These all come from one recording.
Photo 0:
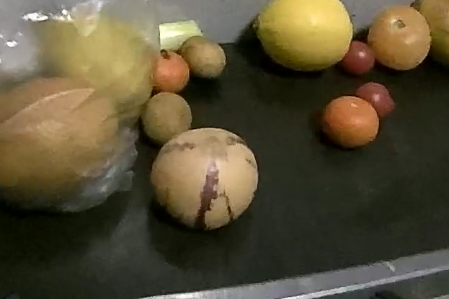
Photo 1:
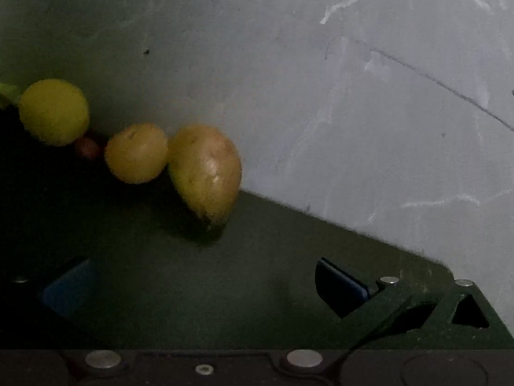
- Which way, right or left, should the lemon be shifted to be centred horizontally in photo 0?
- left
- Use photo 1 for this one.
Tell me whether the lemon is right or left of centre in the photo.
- left
